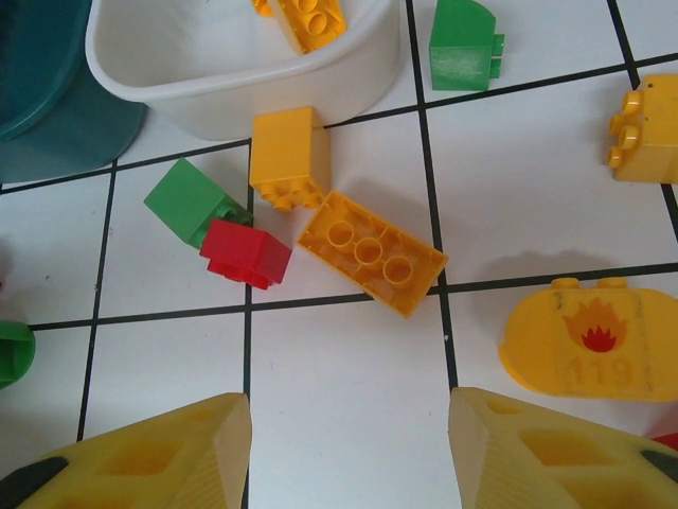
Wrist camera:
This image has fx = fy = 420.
Query: If the photo is flipped horizontally, on which side of the red lego located at [244, 253] would the flat yellow lego located at [371, 256] appear: right or left?
Result: left
Query: If the flat yellow lego located at [371, 256] and the red lego located at [244, 253] were both pushed rightward across the camera's view, which of the flat yellow lego located at [371, 256] or the red lego located at [244, 253] would be in the lead?
Result: the flat yellow lego
